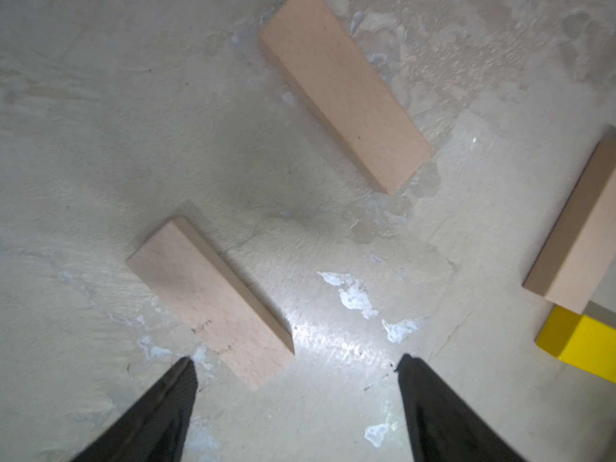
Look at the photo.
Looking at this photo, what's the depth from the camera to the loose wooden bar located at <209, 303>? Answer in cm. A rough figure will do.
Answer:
~13 centimetres
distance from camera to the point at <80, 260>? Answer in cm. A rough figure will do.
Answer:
~13 centimetres
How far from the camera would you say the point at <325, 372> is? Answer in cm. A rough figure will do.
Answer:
~16 centimetres
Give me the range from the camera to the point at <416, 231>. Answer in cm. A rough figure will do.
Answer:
~15 centimetres
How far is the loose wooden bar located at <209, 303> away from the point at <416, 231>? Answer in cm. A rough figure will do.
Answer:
~12 centimetres
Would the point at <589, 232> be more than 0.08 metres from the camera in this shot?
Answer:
Yes
